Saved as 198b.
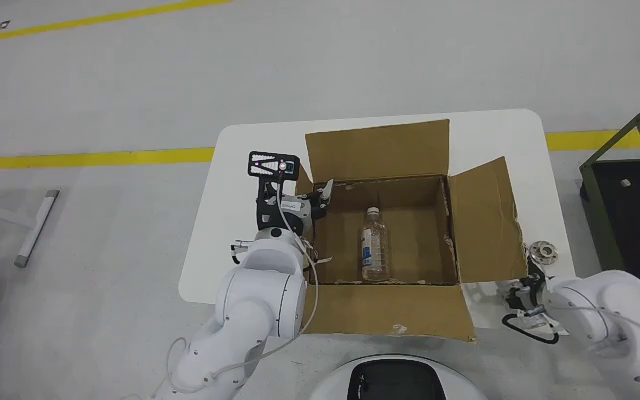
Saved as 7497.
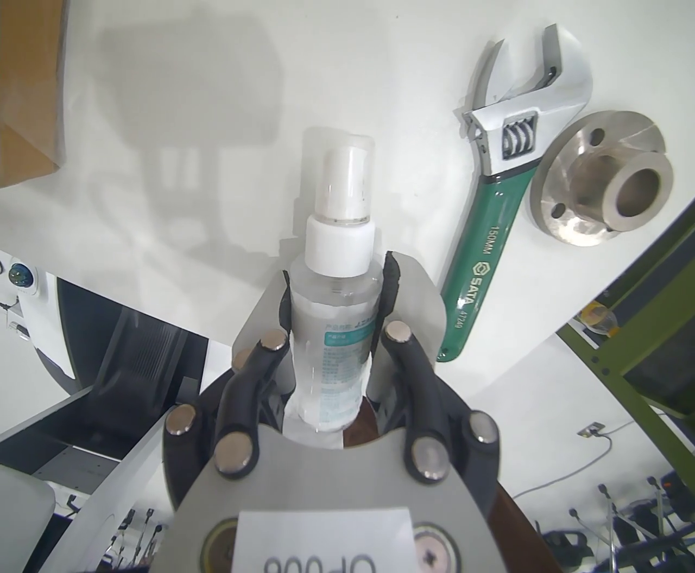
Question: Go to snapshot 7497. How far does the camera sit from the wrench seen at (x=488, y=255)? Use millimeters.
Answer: 117 mm

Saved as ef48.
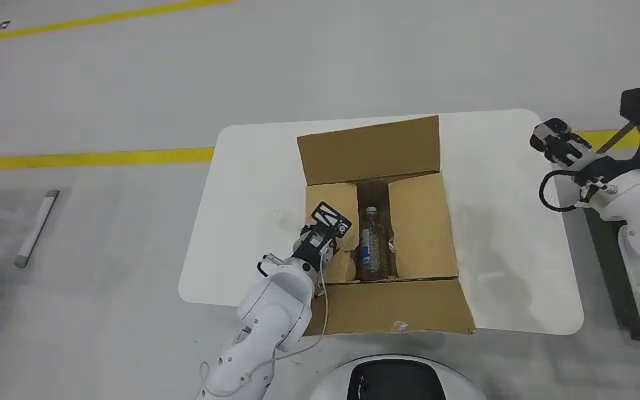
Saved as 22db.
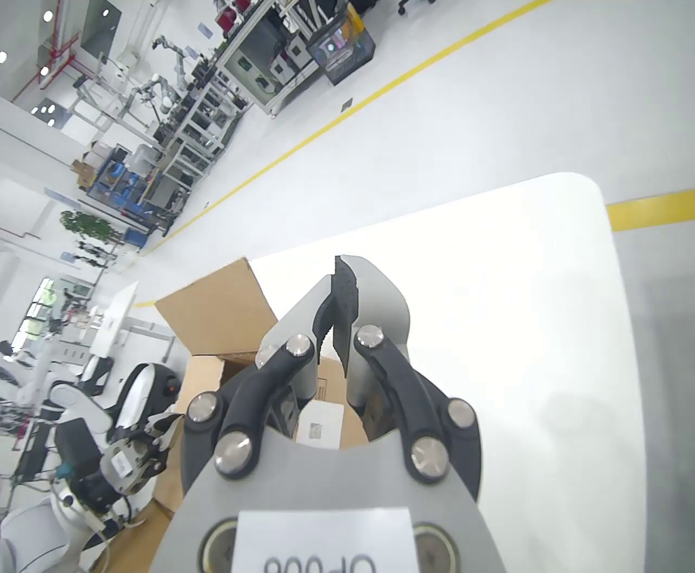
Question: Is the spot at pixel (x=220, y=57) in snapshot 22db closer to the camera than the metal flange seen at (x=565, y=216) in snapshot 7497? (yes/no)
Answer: no

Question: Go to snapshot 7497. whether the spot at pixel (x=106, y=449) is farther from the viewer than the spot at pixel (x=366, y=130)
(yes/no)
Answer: yes

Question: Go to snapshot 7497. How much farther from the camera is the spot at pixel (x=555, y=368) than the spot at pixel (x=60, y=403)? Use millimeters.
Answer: 551 mm

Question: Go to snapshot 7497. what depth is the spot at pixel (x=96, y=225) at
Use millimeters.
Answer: 128 mm

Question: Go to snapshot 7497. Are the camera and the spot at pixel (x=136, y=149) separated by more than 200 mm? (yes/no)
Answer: no

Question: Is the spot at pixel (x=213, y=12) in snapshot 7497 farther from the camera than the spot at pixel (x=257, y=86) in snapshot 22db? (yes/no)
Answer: no

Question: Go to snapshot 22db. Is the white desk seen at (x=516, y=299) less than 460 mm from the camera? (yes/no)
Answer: yes

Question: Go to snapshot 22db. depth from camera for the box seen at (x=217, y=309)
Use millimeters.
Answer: 336 mm

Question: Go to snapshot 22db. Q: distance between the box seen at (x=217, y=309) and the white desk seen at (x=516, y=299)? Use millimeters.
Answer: 375 mm

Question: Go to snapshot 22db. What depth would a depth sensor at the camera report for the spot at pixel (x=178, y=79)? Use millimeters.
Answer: 4252 mm

